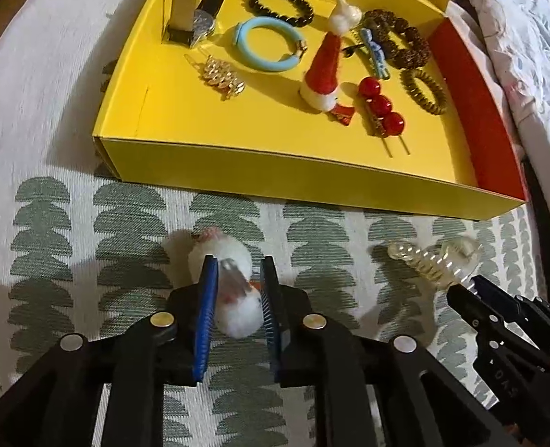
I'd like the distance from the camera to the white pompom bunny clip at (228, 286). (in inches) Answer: 5.3 inches, roughly.
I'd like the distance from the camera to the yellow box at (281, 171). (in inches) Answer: 6.1 inches, roughly.
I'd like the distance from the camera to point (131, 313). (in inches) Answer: 6.2 inches, roughly.
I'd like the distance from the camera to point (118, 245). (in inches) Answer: 6.4 inches, roughly.
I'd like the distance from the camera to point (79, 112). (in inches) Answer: 6.4 inches, roughly.
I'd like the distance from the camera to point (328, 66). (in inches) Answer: 7.0 inches, roughly.
